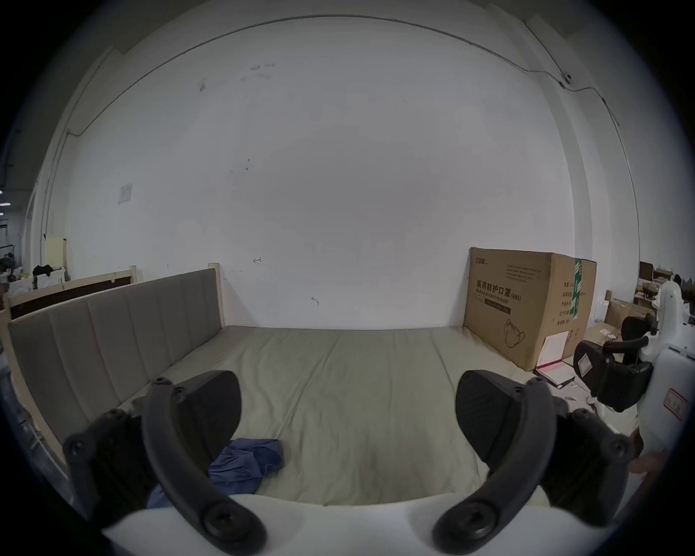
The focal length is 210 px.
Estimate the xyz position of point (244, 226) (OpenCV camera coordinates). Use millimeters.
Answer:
(-583, -296, 1051)

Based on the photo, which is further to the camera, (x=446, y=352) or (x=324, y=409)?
(x=446, y=352)

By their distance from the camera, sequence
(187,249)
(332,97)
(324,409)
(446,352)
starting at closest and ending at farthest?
(324,409)
(446,352)
(332,97)
(187,249)

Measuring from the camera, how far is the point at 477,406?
0.210 feet

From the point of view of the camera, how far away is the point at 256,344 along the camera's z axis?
2.945 ft

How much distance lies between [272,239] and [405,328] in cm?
91.7

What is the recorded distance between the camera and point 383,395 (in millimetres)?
581

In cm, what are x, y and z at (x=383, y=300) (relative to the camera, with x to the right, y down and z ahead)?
(20.3, 12.2, 114.7)

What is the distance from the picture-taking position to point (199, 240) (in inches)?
41.09

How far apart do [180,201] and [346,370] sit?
1413 mm

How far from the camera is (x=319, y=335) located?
41.28 inches

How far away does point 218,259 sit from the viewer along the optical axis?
1.069 metres

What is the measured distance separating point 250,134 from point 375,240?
1006 mm

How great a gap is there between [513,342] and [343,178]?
3.905 ft

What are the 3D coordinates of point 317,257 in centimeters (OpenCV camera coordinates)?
(-16.1, -11.4, 109.7)

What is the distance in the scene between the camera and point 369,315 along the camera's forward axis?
1156 mm

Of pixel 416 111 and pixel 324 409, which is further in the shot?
pixel 416 111

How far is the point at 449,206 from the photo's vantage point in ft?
3.527

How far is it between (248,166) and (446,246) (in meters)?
1.253

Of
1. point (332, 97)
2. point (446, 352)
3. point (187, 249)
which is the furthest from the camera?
point (187, 249)

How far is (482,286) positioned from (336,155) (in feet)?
3.605

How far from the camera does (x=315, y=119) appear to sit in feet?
3.168

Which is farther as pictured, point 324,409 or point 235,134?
point 235,134
